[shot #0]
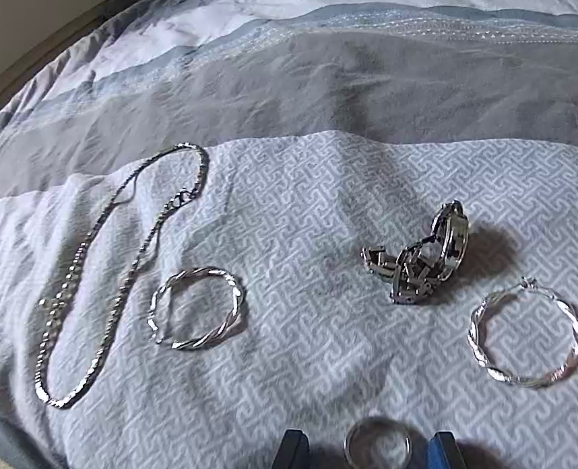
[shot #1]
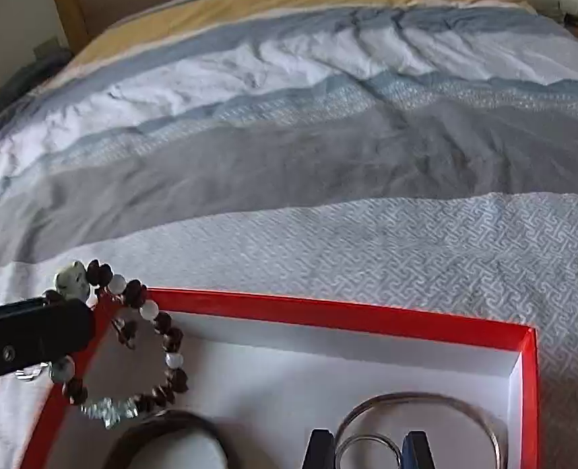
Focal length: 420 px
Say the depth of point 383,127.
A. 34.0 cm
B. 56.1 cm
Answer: A. 34.0 cm
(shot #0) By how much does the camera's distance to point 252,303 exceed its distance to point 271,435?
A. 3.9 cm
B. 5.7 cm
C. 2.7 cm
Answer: A. 3.9 cm
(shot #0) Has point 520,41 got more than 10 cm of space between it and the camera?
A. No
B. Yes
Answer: B. Yes
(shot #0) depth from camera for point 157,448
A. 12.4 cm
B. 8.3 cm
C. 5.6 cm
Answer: A. 12.4 cm
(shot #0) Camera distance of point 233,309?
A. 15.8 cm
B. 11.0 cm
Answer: A. 15.8 cm
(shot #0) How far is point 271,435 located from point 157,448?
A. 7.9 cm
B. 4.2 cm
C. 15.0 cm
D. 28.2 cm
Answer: B. 4.2 cm
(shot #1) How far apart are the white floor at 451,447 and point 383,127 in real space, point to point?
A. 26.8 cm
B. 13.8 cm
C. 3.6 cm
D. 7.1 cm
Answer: A. 26.8 cm
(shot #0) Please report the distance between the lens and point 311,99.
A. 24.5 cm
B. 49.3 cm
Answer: A. 24.5 cm
